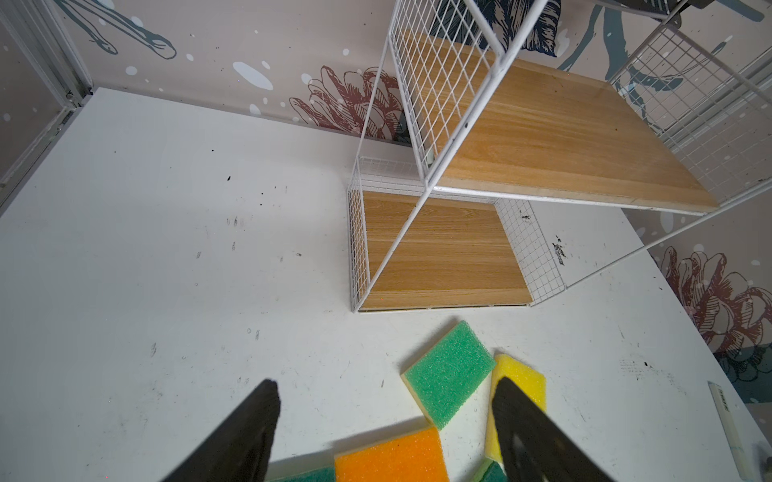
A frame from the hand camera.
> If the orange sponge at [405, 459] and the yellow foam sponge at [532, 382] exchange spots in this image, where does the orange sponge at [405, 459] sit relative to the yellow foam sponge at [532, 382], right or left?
right
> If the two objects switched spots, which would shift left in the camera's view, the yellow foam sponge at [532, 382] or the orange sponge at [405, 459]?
the yellow foam sponge
